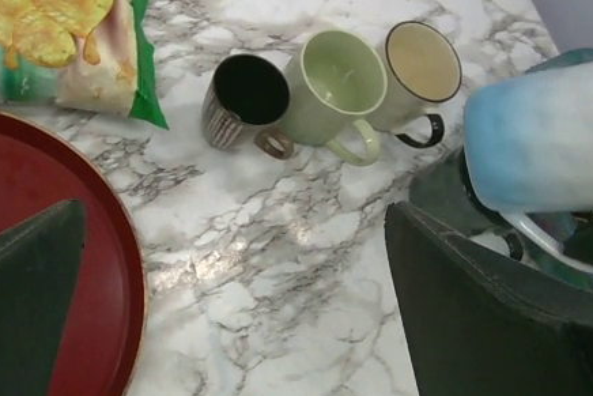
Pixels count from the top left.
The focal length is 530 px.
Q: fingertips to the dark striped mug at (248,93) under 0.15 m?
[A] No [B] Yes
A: [A]
